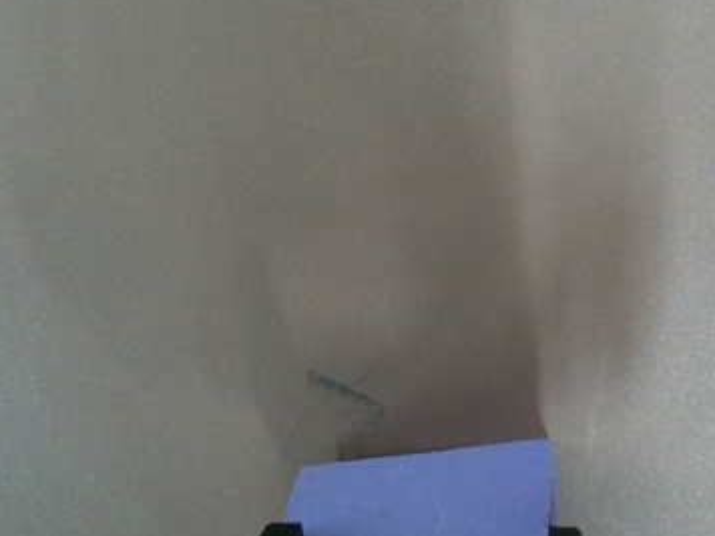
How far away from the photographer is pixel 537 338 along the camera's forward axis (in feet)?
0.562

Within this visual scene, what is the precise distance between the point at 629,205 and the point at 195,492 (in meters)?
0.130

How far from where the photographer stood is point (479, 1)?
157 millimetres

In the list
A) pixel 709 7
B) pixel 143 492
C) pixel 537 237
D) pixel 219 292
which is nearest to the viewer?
pixel 709 7

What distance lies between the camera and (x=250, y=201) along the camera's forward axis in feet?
0.594

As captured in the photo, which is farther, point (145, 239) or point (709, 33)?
point (145, 239)

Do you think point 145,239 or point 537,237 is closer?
point 537,237

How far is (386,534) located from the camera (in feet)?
0.501

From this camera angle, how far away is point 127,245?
0.192 m

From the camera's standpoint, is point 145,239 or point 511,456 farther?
point 145,239

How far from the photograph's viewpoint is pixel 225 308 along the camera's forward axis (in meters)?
0.189

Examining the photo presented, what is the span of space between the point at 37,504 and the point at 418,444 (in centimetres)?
10.7

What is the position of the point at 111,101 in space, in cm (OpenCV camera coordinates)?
(-5.4, -3.7, 18.4)

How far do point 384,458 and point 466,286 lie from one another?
0.145 feet

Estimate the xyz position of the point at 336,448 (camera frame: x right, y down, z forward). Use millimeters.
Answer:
(-5, 44, 191)

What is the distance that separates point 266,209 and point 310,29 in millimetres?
40

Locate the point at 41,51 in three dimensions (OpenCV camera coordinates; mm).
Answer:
(-69, -48, 185)

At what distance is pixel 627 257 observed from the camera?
0.162 m

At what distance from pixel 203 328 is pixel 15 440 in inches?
2.54

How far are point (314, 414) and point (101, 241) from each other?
6.4 centimetres

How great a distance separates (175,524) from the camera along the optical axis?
20.9 cm

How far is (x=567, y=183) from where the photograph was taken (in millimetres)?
161

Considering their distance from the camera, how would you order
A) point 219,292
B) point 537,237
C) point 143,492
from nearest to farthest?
point 537,237
point 219,292
point 143,492
